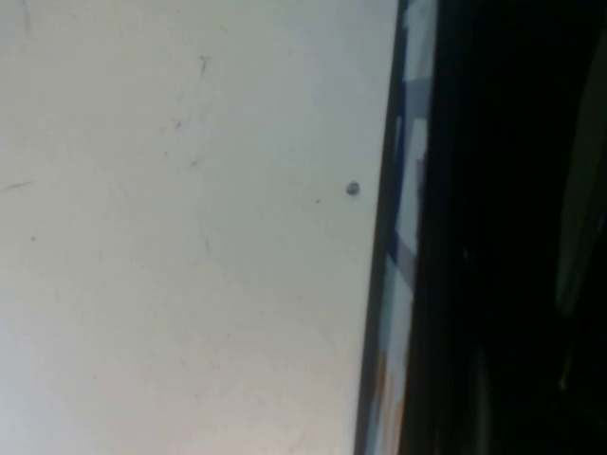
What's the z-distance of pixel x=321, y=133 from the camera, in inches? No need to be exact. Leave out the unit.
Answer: 5
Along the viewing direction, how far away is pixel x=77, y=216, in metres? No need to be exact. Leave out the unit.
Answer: 0.14
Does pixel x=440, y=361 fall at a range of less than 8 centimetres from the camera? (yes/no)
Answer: No.
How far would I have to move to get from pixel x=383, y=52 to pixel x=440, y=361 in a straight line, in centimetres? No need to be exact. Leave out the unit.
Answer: 7
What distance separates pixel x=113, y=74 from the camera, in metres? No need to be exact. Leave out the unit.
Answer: 0.14
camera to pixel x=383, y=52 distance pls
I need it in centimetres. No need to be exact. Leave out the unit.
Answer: 13
